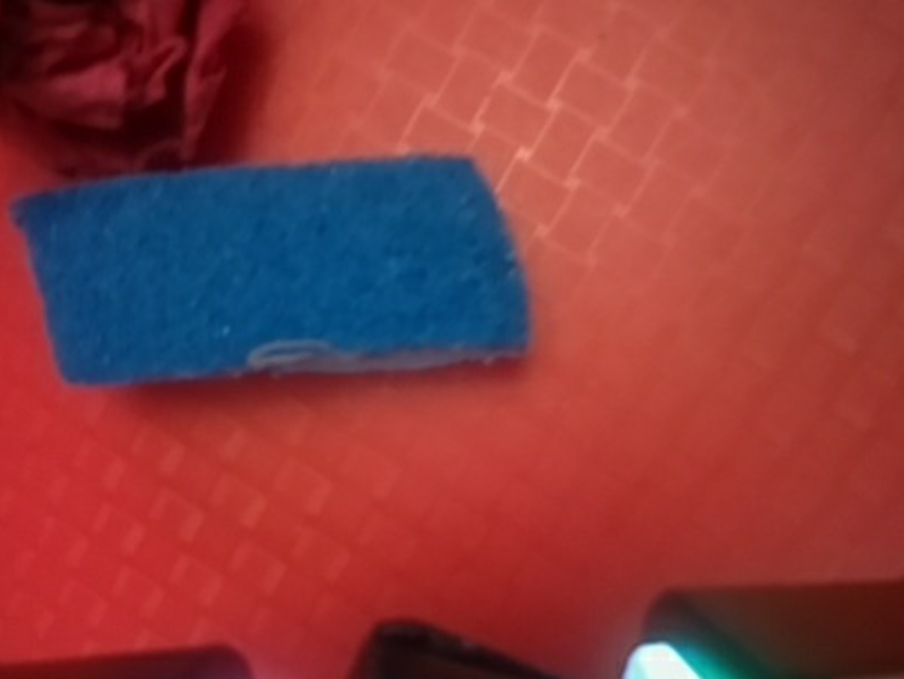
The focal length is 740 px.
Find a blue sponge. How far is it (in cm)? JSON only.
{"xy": [344, 266], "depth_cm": 9.0}
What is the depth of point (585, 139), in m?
0.105
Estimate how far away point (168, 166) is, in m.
0.100
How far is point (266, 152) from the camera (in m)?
0.111
